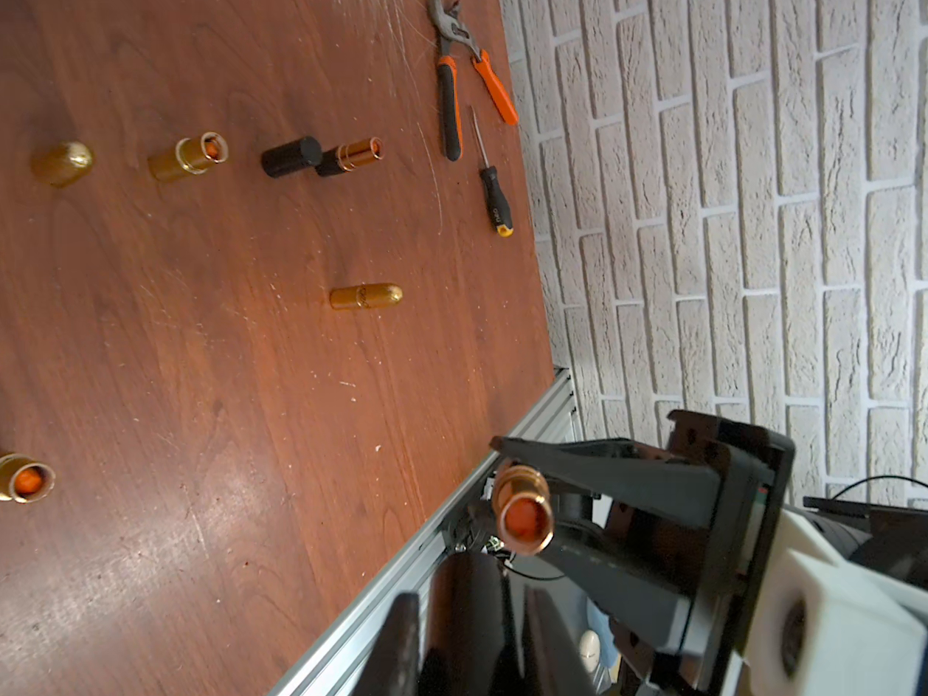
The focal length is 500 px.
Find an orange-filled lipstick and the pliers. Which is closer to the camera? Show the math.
Orange-filled lipstick: pixel (523, 516), depth ~ 15.0 cm
Pliers: pixel (446, 91), depth ~ 57.8 cm
Compare the depths: 15.0 < 57.8
Closer to the camera: orange-filled lipstick
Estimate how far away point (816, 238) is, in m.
0.643
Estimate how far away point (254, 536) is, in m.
0.368
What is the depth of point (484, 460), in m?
0.634
